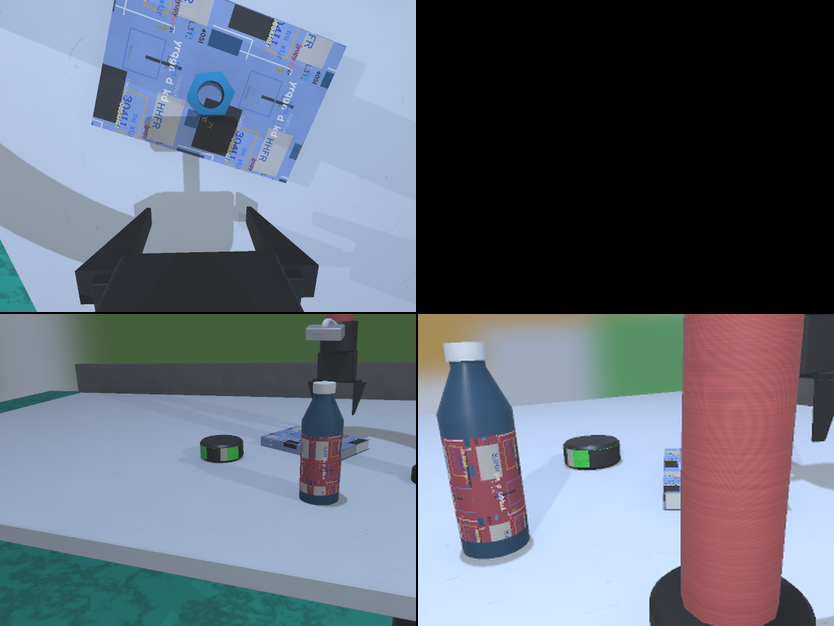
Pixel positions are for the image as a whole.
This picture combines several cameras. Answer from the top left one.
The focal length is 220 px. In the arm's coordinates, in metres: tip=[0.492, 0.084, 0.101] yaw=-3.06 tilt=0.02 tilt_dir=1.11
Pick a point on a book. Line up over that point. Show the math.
Book: at (211, 40)
Going straight down, the gripper lands at: (199, 187)
Error right in the image ≈ 0.011 m
Error up in the image ≈ 0.134 m
Image right, in the arm's axes = (cos(yaw), sin(yaw)) = (cos(-3.06), sin(-3.06)) = (-0.997, -0.082)
Image up, in the arm's axes = (-sin(yaw), cos(yaw)) = (0.082, -0.997)
Move = error right × image right + error up × image up = 0.011 × (-0.997, -0.082) + 0.134 × (0.082, -0.997) = (0.000, -0.135) m
Goal = tip + move = (0.492, 0.084) + (0.000, -0.135) = (0.492, -0.051) m
Length of the move = √(0.000² + (-0.135)²) = 0.135 m
Lined up already (within 0.02 m)? 0.135 ≥ 0.02, so no
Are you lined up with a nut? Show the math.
Nut: at (226, 93)
Going straight down, the gripper lands at: (199, 187)
Error right in the image ≈ 0.022 m
Error up in the image ≈ 0.094 m
Image right, in the arm's axes = (cos(yaw), sin(yaw)) = (cos(-3.06), sin(-3.06)) = (-0.997, -0.082)
Image up, in the arm's axes = (-sin(yaw), cos(yaw)) = (0.082, -0.997)
Move = error right × image right + error up × image up = 0.022 × (-0.997, -0.082) + 0.094 × (0.082, -0.997) = (-0.014, -0.096) m
Goal = tip + move = (0.492, 0.084) + (-0.014, -0.096) = (0.478, -0.012) m
Length of the move = √((-0.014)² + (-0.096)²) = 0.097 m
Lined up (within 0.02 m)? 0.097 ≥ 0.02, so no
